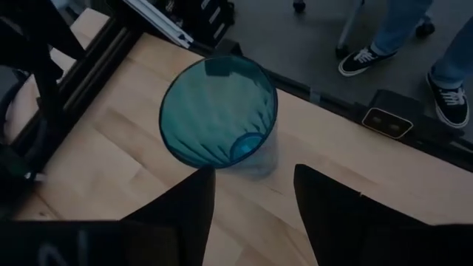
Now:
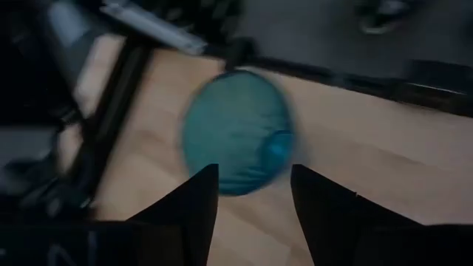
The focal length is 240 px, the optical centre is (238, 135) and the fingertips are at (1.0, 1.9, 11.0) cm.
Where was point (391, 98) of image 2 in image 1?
[355, 120]
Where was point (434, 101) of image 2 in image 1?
[391, 129]
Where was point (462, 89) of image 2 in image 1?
[417, 122]
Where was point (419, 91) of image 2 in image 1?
[381, 117]
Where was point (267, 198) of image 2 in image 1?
[228, 195]
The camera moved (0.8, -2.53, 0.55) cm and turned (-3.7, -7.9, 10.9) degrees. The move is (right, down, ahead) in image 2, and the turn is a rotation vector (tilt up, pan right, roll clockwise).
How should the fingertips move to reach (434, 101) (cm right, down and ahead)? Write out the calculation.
Match in image 1: (391, 129)
Lens distortion: small
Corrected for the turn = (391, 129) rotated by (3.7, 7.9, -10.9) degrees = (438, 76)
Disparity in y = 76 - 101 = -25 px
Pixels from centre = 76 - 135 = -59 px
Depth = (focal length * move down - pixels from centre * move ahead) / disparity = (240 * (-2.53) - (-59) * 0.55) / (-25) = (-607.2 - (-32.45)) / (-25) = -574.75 / (-25) = 23.0 cm
Right of the camera ~ 19.1 cm
Down from the camera ~ -3.3 cm
From the fingertips = (right, down, depth) - fingertips = (19.1, -3.3, 23.0) - (1.0, 1.9, 11.0) = (18.1, -5.2, 12.0) cm
Between the fingers? no
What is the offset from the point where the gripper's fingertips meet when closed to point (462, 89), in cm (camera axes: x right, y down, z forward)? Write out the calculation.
Match in image 1: (417, 122)
Lens distortion: small
Corrected for the turn = (417, 122) rotated by (3.7, 7.9, -10.9) degrees = (469, 62)
Disparity in y = 62 - 89 = -27 px
Pixels from centre = 62 - 135 = -73 px
Depth = (focal length * move down - pixels from centre * move ahead) / disparity = (240 * (-2.53) - (-73) * 0.55) / (-27) = (-607.2 - (-40.15)) / (-27) = -567.05 / (-27) = 21.0 cm
Right of the camera ~ 19.9 cm
Down from the camera ~ -4.0 cm
From the fingertips = (right, down, depth) - fingertips = (19.9, -4.0, 21.0) - (1.0, 1.9, 11.0) = (18.9, -5.9, 10.0) cm
Between the fingers? no
